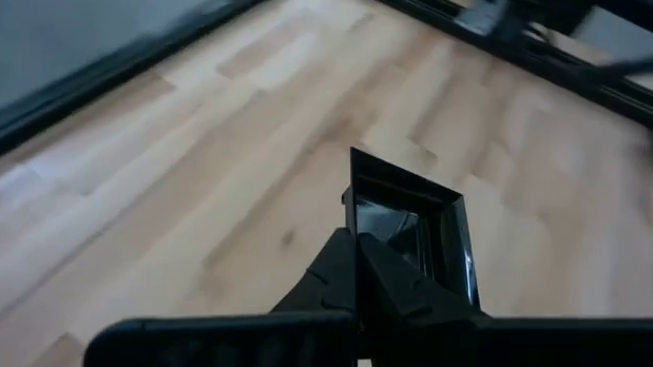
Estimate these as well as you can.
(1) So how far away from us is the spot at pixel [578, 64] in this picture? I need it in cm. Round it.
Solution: 55
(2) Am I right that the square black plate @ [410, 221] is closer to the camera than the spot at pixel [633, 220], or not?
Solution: yes
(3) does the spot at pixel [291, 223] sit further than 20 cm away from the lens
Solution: yes
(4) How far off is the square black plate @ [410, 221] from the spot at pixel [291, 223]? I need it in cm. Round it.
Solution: 22
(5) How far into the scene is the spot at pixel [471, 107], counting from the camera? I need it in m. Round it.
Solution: 0.49
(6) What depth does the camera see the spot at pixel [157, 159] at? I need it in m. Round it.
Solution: 0.36
